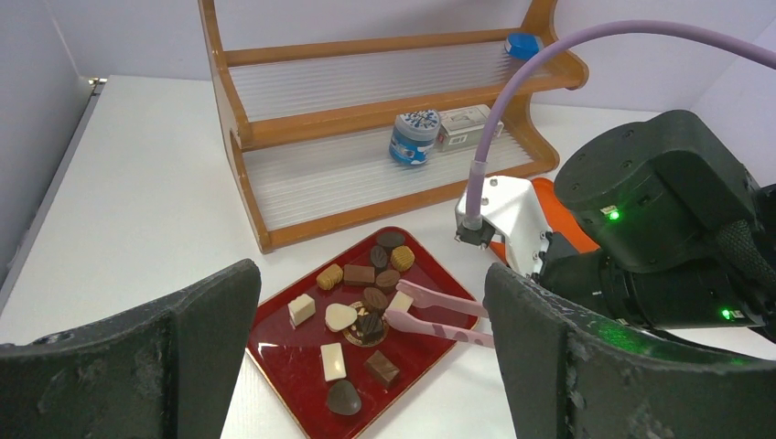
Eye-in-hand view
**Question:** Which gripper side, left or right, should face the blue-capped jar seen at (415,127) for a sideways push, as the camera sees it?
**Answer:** right

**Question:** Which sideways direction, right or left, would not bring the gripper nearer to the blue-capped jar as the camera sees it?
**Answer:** left

